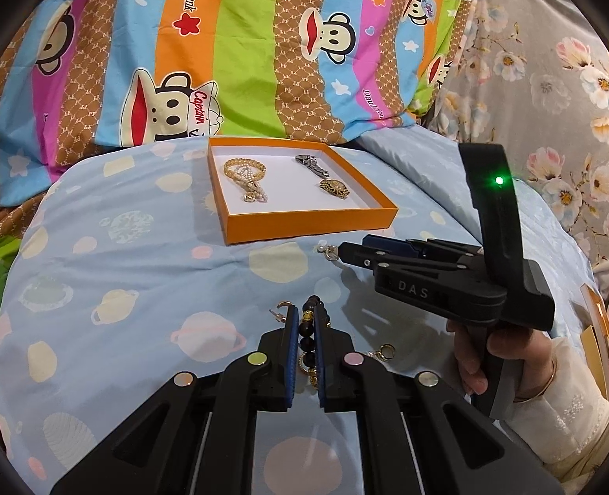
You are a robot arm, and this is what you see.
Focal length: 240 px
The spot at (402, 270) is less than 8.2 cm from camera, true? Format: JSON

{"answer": false}

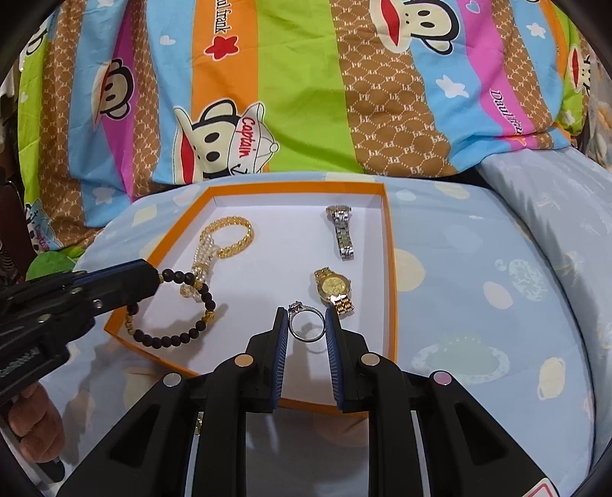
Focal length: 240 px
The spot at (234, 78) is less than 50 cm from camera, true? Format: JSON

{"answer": true}

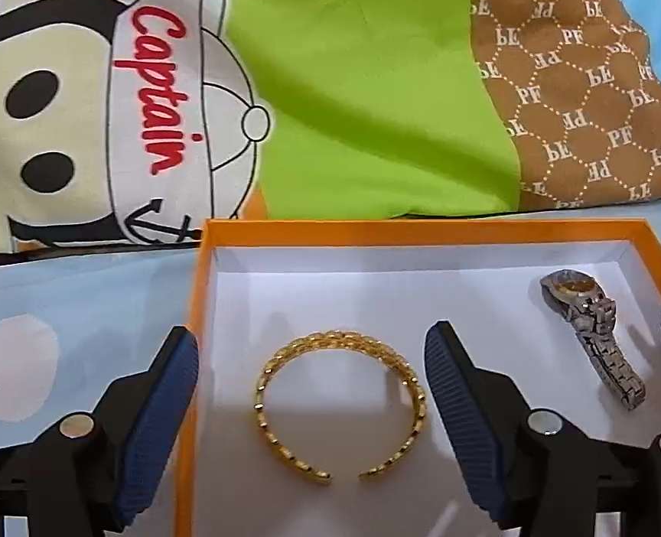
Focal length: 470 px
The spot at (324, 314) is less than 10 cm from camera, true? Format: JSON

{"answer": false}

